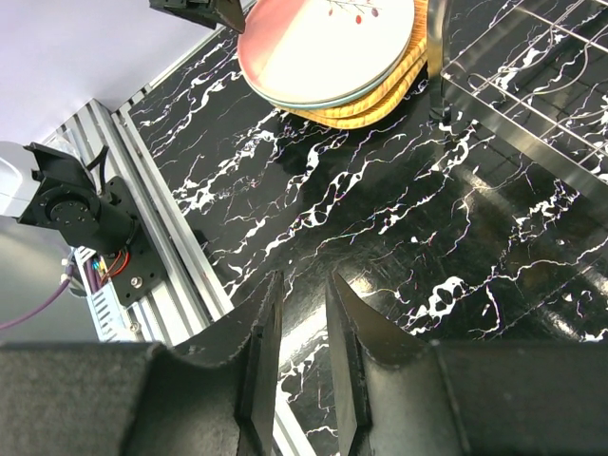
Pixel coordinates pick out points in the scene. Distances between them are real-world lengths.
**Please determine how far apart the spot at 319,358 and the spot at 385,29 are.**
35.9 centimeters.

**Please determine how far apart the spot at 358,285 and the spot at 454,72 are.**
26.9 centimeters.

**Please determine how far apart the spot at 258,398 and the spot at 277,290 are.**
5.1 centimeters.

**Estimate the camera's range to the spot at 277,290.**
13.8 centimeters.

**Check whether the distance from the camera to the spot at 360,259 is below 70 centimeters. (yes/no)**
Yes.

